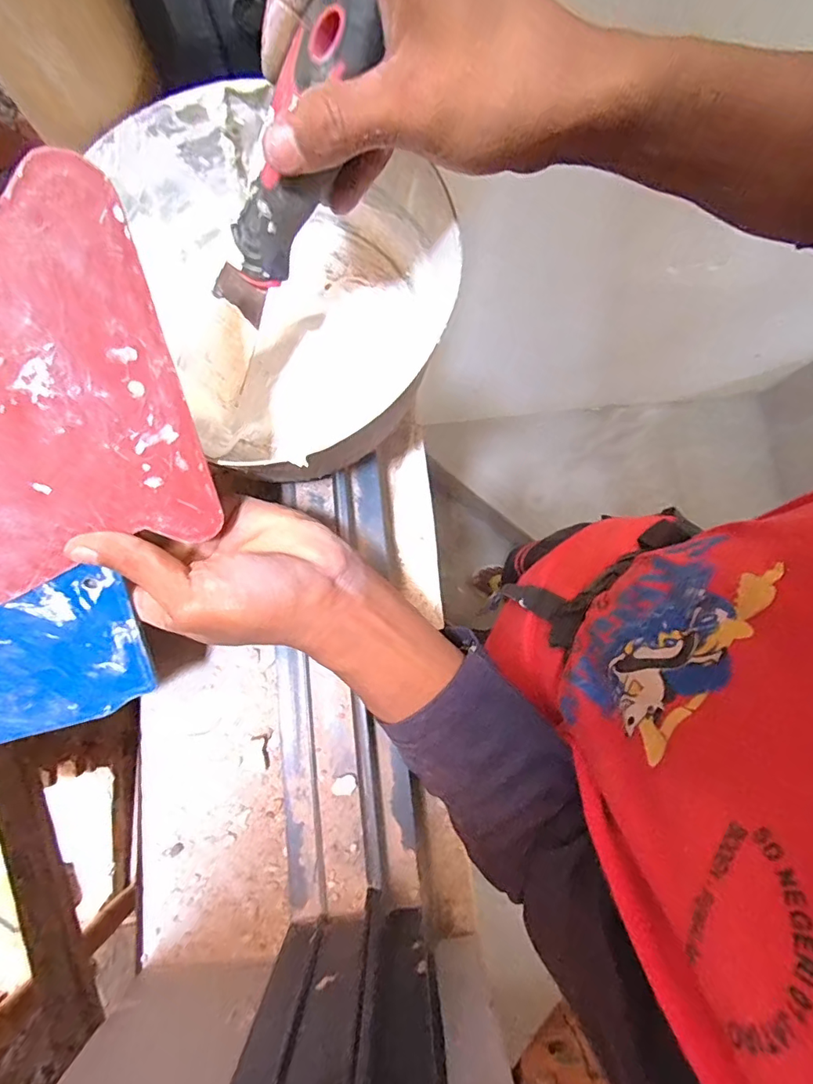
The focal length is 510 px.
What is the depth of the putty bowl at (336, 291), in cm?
27.0
